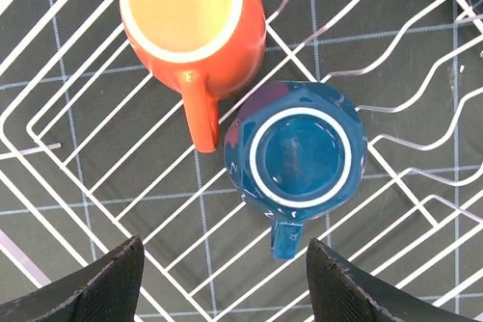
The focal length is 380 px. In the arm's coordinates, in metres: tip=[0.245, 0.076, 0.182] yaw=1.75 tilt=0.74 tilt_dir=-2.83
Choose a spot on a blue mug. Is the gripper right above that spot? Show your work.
Blue mug: pixel (295, 157)
Where the gripper would land: (250, 192)
Gap right in the picture ≈ 0.028 m
Gap up in the picture ≈ 0.033 m
Picture right, in the arm's axes = (cos(yaw), sin(yaw)) = (cos(1.75), sin(1.75)) = (-0.178, 0.984)
Picture up, in the arm's axes = (-sin(yaw), cos(yaw)) = (-0.984, -0.178)
Move = gap right · picture right + gap up · picture up = 0.028 · (-0.178, 0.984) + 0.033 · (-0.984, -0.178) = (-0.037, 0.022) m
Goal = tip + move = (0.245, 0.076) + (-0.037, 0.022) = (0.208, 0.098) m
Length of the move = √((-0.037)² + 0.022²) = 0.043 m
Lined up (within 0.02 m)? 0.043 ≥ 0.02, so no
